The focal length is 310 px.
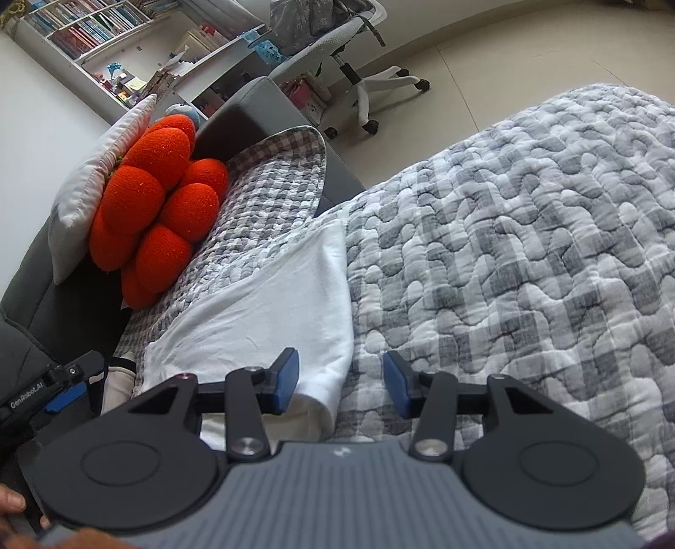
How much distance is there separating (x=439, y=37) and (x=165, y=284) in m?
1.957

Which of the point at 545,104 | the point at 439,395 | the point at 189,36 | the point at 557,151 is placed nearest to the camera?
the point at 439,395

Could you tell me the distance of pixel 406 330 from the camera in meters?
0.176

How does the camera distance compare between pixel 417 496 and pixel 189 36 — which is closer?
pixel 417 496

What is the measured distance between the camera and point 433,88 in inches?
45.78

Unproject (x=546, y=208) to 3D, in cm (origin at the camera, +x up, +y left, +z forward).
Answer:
(4.2, -12.0, 15.0)

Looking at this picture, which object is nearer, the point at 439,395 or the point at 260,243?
the point at 439,395

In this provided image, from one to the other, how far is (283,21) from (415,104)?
0.697 metres

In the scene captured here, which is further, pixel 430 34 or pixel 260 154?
pixel 430 34

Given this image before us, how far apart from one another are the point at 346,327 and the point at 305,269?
72mm

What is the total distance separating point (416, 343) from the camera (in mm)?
167

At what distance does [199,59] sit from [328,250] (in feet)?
6.100

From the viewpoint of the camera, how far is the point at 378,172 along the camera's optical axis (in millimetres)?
1062

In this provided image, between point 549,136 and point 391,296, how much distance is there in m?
0.170

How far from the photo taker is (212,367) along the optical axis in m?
0.263

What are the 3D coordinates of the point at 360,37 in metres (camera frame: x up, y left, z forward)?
(1.486, -0.136, 1.504)

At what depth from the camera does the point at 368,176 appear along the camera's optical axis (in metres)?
1.089

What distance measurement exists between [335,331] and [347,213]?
4.97 inches

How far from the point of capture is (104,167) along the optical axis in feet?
1.533

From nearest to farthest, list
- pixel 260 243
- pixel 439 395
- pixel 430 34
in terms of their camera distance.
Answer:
pixel 439 395 < pixel 260 243 < pixel 430 34

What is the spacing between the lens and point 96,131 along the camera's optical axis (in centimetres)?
94.6

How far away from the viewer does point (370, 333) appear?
0.634ft

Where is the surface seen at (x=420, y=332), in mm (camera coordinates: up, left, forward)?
(-29, -46, 169)
